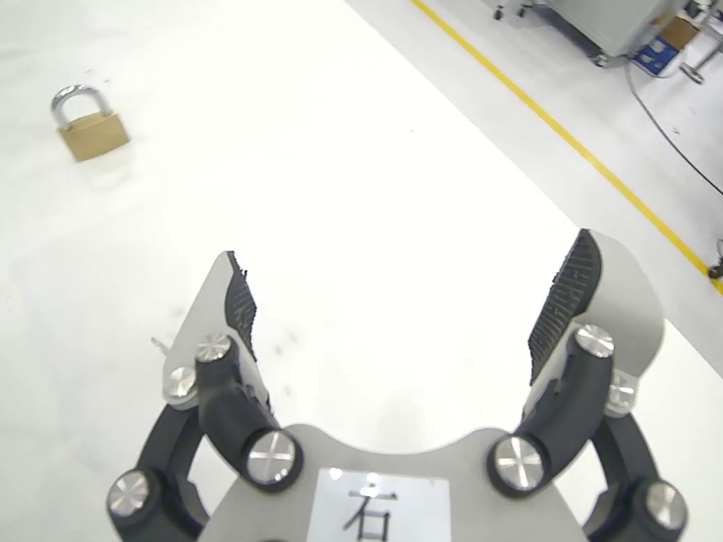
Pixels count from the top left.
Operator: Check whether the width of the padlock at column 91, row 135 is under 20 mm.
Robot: No.
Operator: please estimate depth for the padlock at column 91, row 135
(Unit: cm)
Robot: 25.4 cm.
